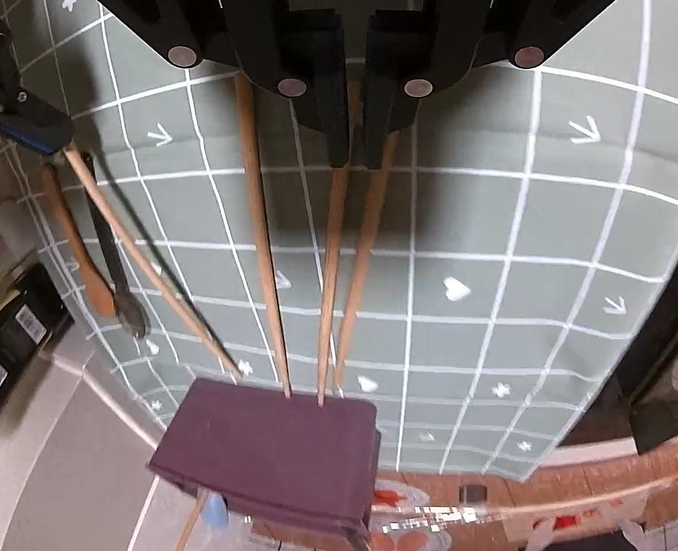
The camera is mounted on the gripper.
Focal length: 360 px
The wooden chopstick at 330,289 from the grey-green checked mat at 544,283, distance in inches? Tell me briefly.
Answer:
It's about 4.7 inches.
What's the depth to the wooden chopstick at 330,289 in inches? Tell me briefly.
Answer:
Approximately 7.9 inches.
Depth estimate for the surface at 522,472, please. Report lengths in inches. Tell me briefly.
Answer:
Its depth is about 12.2 inches.
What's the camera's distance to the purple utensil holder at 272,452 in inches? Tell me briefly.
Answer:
Maybe 9.8 inches.
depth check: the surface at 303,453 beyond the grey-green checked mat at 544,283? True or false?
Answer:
true
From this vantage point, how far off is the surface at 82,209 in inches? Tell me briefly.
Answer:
It's roughly 8.0 inches from the lens.
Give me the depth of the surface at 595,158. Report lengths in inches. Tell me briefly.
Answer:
Approximately 4.7 inches.
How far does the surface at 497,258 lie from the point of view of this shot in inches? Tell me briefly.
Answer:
Its depth is about 6.5 inches.
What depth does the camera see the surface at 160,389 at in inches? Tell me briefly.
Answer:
13.5 inches, roughly.
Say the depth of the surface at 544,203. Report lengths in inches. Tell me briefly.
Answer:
The surface at 544,203 sits about 5.5 inches away.
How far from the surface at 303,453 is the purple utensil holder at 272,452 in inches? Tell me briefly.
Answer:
About 1.0 inches.
